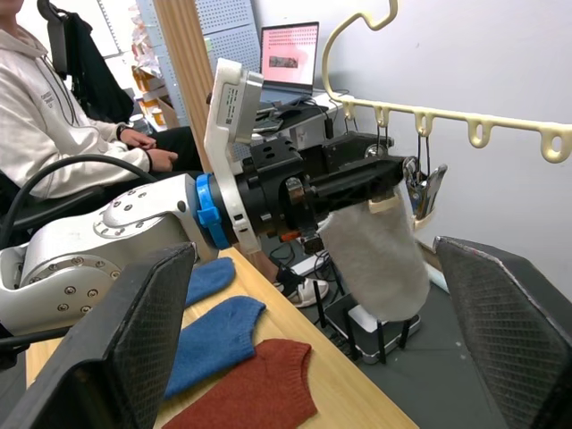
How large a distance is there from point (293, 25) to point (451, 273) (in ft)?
4.603

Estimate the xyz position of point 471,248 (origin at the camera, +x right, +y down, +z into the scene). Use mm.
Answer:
(47, 9, 89)

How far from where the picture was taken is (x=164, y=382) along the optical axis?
78 mm

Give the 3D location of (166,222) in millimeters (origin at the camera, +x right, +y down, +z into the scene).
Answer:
(-74, 6, 214)

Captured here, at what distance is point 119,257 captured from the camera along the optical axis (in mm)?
208

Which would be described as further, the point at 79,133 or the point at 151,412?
the point at 79,133

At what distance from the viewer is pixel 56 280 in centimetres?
19.5

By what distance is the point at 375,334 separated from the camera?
3.504 ft

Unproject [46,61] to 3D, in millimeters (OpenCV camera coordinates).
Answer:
(-680, -429, 975)

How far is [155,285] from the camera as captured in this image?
3.00 inches

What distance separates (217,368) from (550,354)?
0.376m

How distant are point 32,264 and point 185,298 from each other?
0.158 m

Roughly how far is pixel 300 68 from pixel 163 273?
1.335 metres

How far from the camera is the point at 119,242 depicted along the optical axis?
0.205 meters

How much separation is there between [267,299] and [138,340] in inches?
16.19

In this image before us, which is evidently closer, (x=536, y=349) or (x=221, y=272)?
(x=536, y=349)

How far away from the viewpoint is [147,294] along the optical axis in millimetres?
71

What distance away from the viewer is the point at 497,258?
0.077 metres

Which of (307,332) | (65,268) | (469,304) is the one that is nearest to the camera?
(469,304)

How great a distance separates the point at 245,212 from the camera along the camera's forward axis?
219 mm

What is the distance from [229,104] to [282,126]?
89.7 cm

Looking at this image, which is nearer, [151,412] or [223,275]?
[151,412]

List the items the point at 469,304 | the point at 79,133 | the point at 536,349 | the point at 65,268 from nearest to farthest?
the point at 536,349 < the point at 469,304 < the point at 65,268 < the point at 79,133
